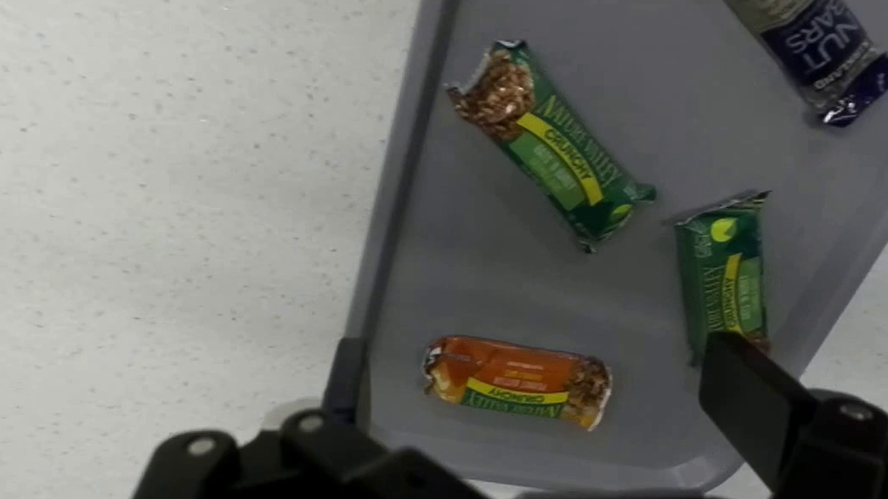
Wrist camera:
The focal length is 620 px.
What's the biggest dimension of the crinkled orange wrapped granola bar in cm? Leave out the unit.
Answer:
12.4
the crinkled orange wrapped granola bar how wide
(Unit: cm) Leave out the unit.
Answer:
4.3
